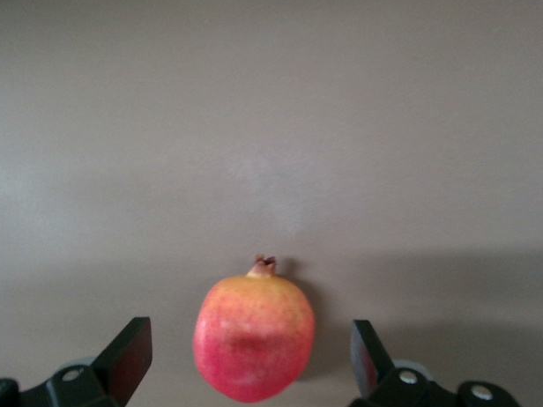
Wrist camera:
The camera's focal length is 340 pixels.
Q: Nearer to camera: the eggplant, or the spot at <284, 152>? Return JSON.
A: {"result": null}
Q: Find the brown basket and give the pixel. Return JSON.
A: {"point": null}
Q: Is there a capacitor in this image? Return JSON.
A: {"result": false}
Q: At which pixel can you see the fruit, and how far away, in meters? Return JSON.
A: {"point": [254, 336], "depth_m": 0.189}
